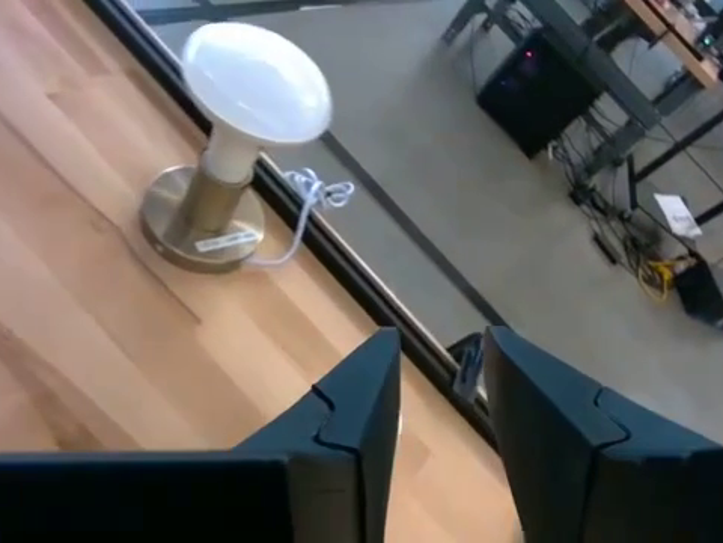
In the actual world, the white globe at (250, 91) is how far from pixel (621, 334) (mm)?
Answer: 2249 mm.
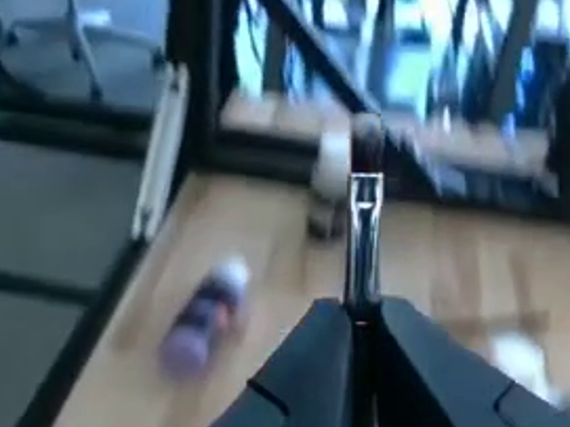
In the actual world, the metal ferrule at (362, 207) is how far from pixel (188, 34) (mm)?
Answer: 516 mm.
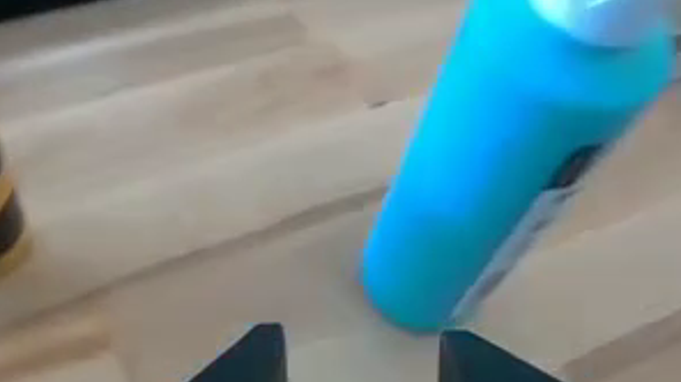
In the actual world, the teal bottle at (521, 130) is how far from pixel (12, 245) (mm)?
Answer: 175 mm.
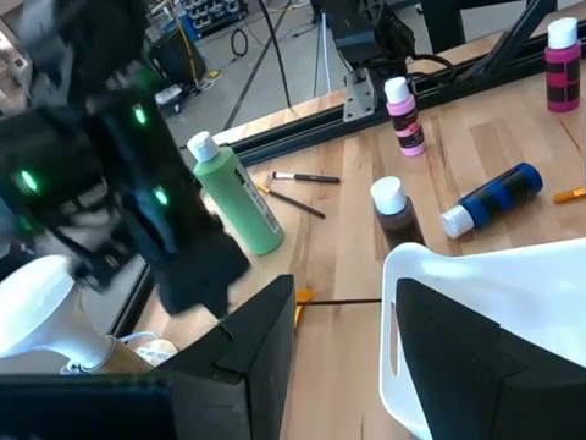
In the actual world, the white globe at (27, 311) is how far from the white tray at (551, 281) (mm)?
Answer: 400 mm.
